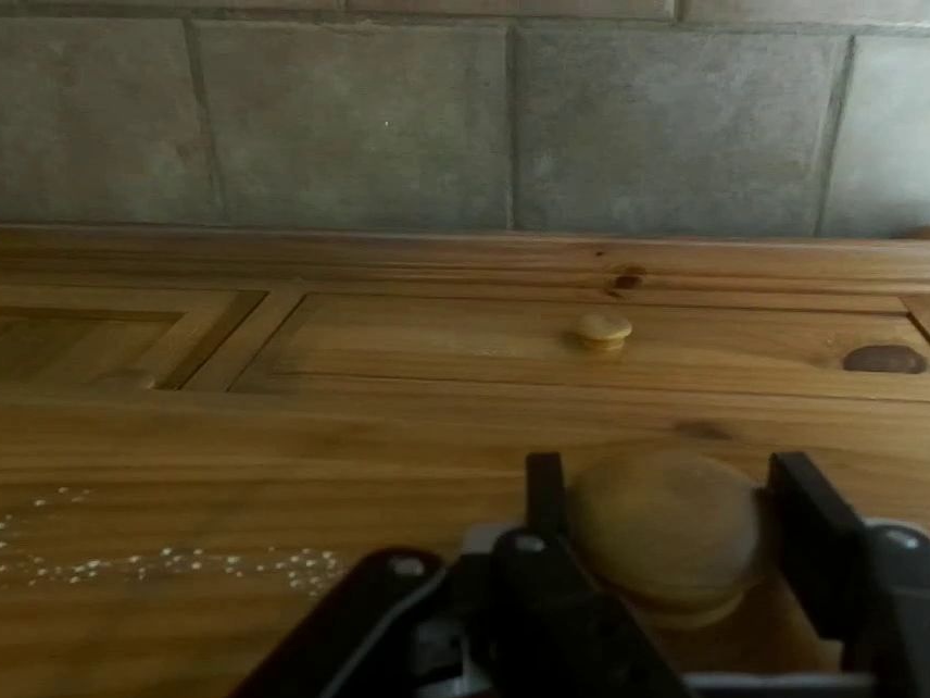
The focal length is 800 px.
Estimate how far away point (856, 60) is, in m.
0.727
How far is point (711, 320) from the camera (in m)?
0.660
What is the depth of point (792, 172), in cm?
78.0
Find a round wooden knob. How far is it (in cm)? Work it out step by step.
Pixel: (666, 525)
Edges: (657, 452), (674, 626)
Apparent size = √((674 − 657)² + (626 − 452)²) = 175 px
Real size ≈ 3.7 cm
Depth = focal length × real size / apparent size = 800 × 3.7 / 175 = 16.9 cm
